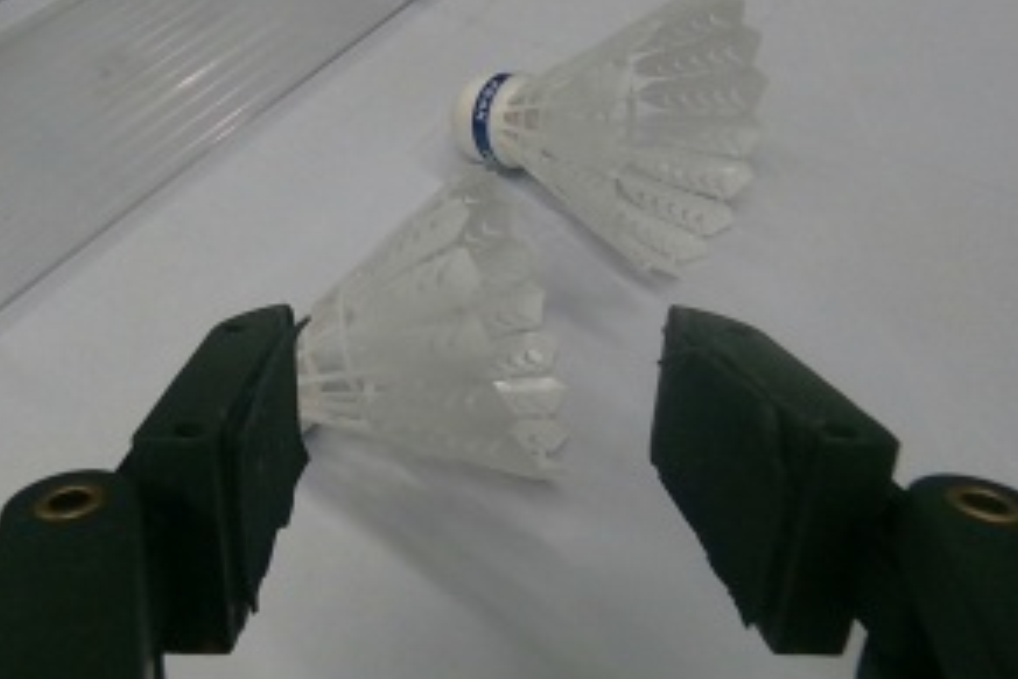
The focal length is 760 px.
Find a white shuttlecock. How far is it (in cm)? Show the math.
Pixel: (673, 64)
Edge pixels: (591, 49), (678, 263)
Size in the image = √((678 - 591)² + (263 - 49)²) = 231 px
Actual size ≈ 5.9 cm
Distance = focal length × actual size / size in the image = 760 × 5.9 / 231 = 19.4 cm
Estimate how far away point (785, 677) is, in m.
0.13
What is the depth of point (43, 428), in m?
0.19
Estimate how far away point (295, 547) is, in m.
0.16
